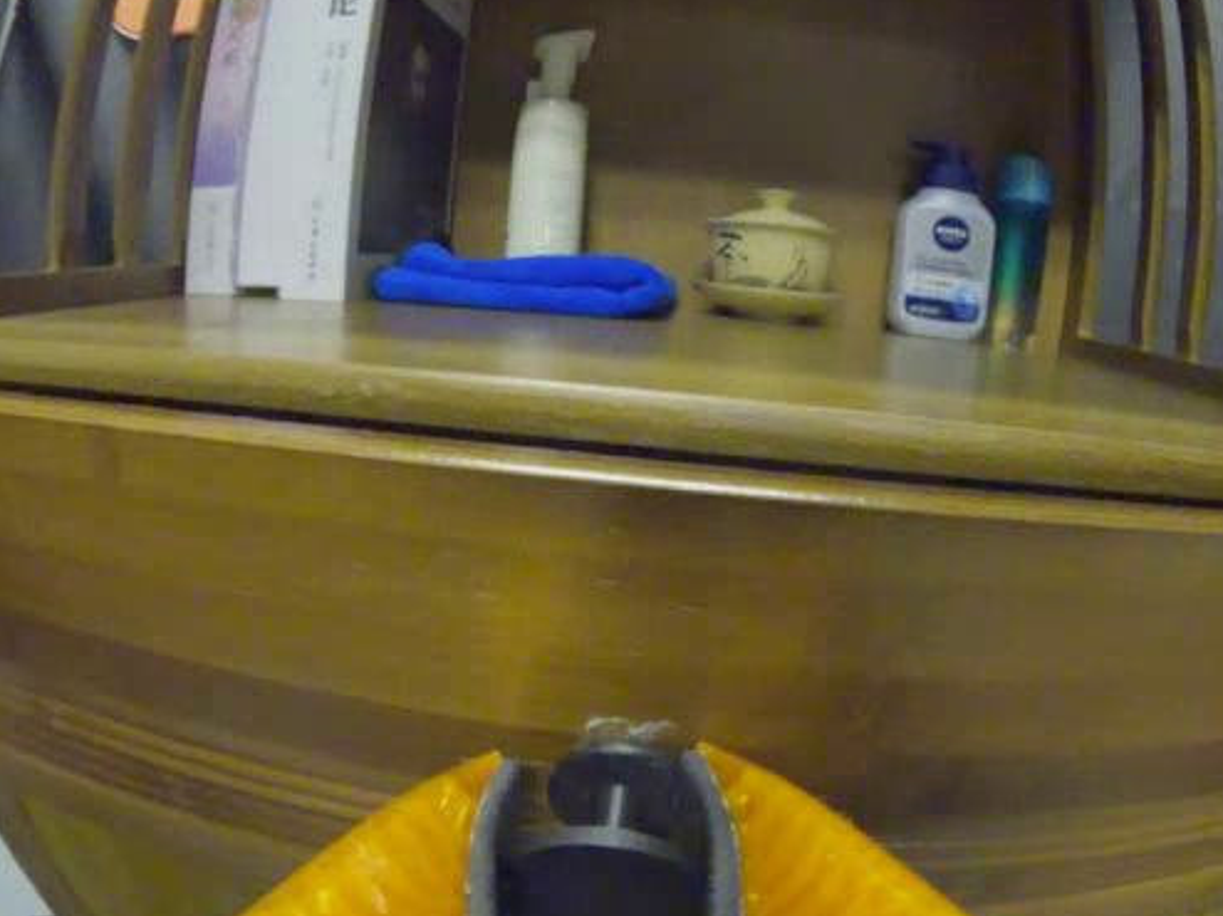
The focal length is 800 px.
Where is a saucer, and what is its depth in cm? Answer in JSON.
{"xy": [773, 308], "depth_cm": 42.1}
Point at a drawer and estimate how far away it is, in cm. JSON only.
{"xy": [543, 615], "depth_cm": 14.8}
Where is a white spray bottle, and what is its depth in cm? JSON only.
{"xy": [550, 147], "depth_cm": 44.2}
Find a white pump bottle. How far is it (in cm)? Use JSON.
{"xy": [942, 246], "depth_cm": 43.7}
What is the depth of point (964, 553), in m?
0.14
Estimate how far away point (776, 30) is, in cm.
45.2
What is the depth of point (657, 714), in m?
0.15
